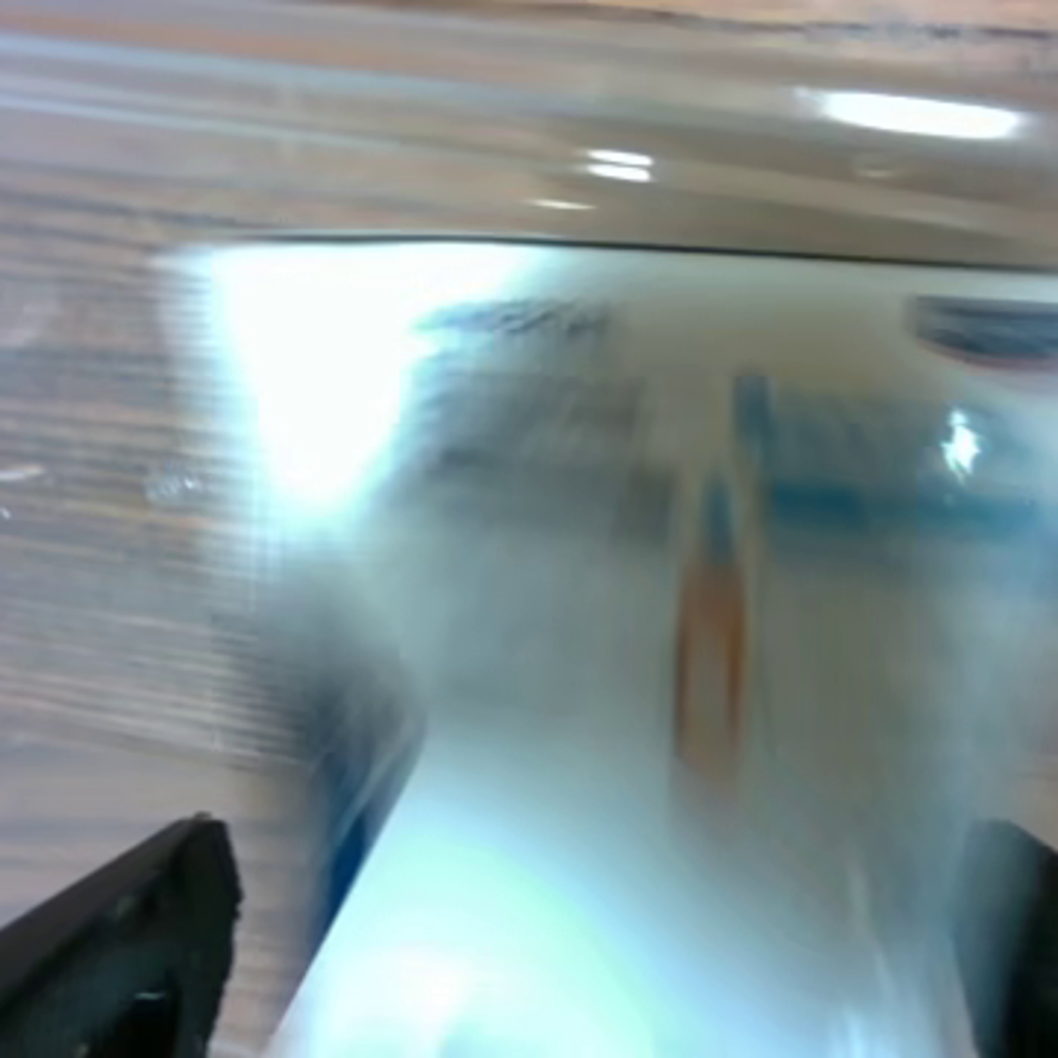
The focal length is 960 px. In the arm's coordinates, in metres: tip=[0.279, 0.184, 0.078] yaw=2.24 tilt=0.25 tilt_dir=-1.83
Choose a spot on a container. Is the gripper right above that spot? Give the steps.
Container: at (4, 671)
Spot straight below the gripper: (653, 606)
Offset right in the picture ~ -0.144 m
Offset up in the picture ~ -0.024 m
Picture right, in the arm's axes = (cos(yaw), sin(yaw)) = (cos(2.24), sin(2.24)) = (-0.620, 0.784)
Picture up, in the arm's axes = (-sin(yaw), cos(yaw)) = (-0.784, -0.620)
Move = offset right * picture right + offset up * picture up = -0.144 * (-0.620, 0.784) + (-0.024) * (-0.784, -0.620) = (0.108, -0.098) m
Target = tip + move = (0.279, 0.184) + (0.108, -0.098) = (0.387, 0.086) m
Length of the move = sqrt(0.108**2 + (-0.098)**2) = 0.146 m
Lined up (within 0.02 m)? 0.146 >= 0.02, so no
